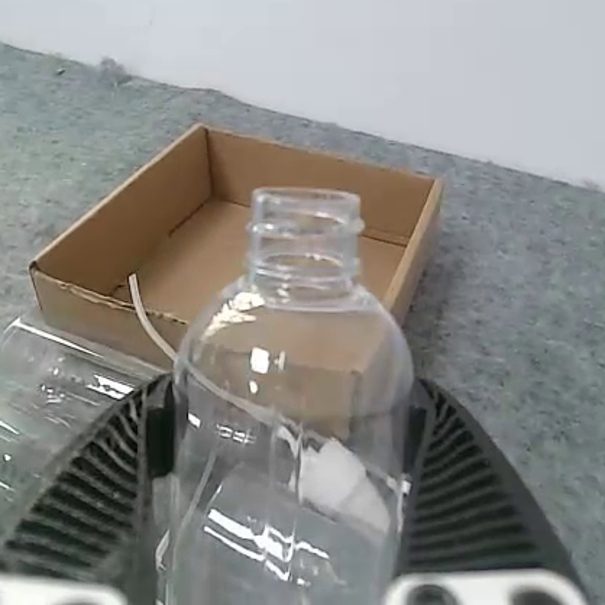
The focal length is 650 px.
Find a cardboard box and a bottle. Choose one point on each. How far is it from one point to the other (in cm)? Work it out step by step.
Cardboard box: at (170, 227), depth ≈ 38.6 cm
Bottle: at (295, 366), depth ≈ 11.5 cm
Gap across the image ≈ 8.7 cm
Depth gap = 38.6 − 11.5 = 27.1 cm
Distance = √(gap across the image² + depth gap²) = √(8.7² + 27.1²) = 28.5 cm
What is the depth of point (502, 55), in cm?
43.3
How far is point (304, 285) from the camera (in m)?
0.118
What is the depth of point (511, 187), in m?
0.450
